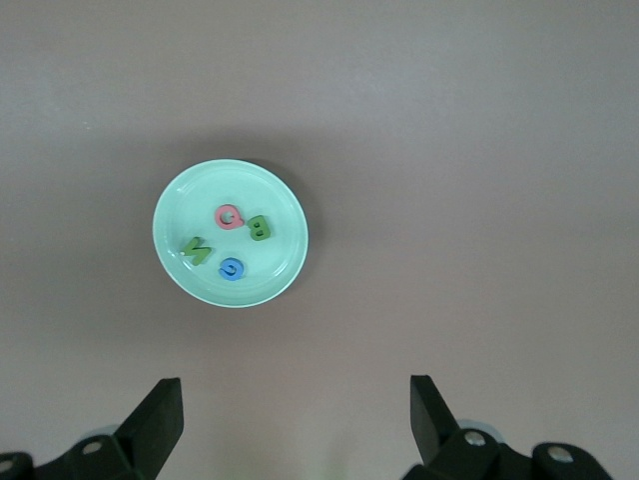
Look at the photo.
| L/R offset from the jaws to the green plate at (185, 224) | 16.7 cm left |
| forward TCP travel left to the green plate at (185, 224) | 35.7 cm |
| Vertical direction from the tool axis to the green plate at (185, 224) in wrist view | up |
